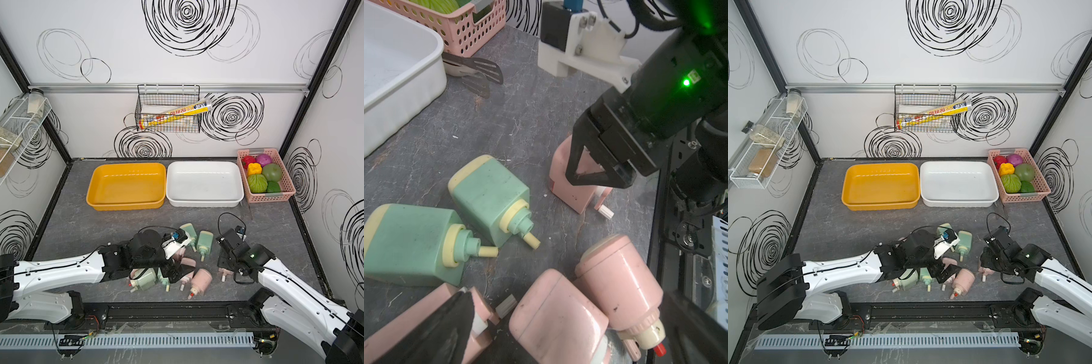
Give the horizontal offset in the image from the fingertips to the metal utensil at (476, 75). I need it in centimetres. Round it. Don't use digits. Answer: Fifteen centimetres to the left
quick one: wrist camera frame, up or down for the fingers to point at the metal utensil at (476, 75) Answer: Up
